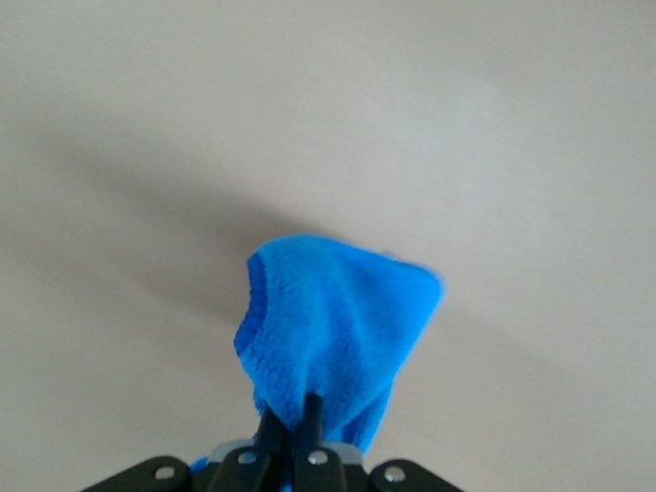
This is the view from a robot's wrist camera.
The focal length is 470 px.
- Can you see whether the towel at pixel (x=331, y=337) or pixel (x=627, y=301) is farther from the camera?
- Pixel (x=627, y=301)
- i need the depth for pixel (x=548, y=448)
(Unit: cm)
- 47.7 cm
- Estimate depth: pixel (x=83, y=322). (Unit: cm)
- 48.2 cm
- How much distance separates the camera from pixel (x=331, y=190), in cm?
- 45.3 cm
